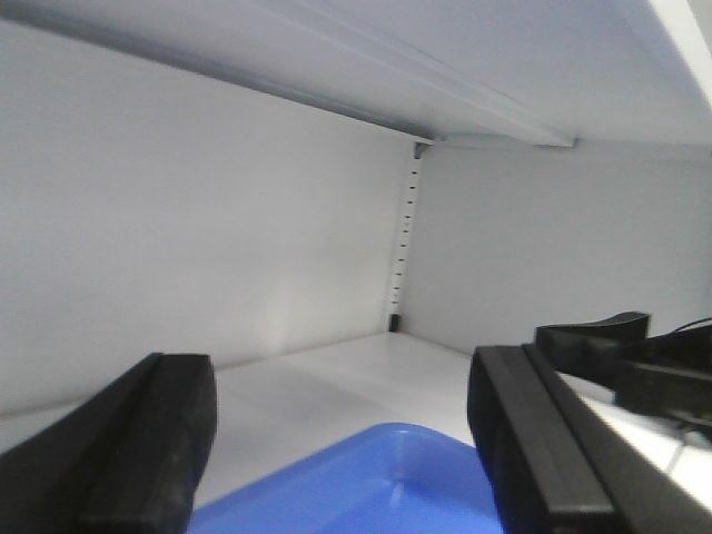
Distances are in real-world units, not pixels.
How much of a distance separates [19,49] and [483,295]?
0.53 m

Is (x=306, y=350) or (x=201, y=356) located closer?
(x=201, y=356)

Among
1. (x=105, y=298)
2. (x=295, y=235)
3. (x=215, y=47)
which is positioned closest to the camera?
(x=215, y=47)

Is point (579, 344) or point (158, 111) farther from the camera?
point (158, 111)

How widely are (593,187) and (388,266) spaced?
261mm

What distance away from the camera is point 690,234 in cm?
53.3

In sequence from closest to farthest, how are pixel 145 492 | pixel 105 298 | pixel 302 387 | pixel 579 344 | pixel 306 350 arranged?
pixel 145 492 → pixel 579 344 → pixel 105 298 → pixel 302 387 → pixel 306 350

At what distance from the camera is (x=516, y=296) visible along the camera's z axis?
64.5 cm

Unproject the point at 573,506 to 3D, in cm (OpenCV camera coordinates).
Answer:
(2.8, 3.2, 6.7)

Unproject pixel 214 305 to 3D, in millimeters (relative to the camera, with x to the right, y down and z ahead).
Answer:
(-119, 59, 509)

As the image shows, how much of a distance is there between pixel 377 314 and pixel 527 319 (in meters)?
0.19

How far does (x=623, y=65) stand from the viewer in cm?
27.2

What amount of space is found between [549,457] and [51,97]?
1.289 ft

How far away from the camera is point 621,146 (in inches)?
22.32

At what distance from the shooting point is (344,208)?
2.075 feet

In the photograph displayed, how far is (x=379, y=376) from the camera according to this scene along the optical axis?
0.56m

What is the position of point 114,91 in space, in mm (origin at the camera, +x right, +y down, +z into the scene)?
(-167, -110, 404)

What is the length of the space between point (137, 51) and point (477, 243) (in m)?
0.44

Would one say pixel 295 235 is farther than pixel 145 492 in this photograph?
Yes

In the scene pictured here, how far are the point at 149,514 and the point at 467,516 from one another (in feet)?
1.05

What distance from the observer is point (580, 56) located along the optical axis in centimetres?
26.9

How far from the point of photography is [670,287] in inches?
21.45

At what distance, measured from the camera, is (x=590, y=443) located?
7.9 cm
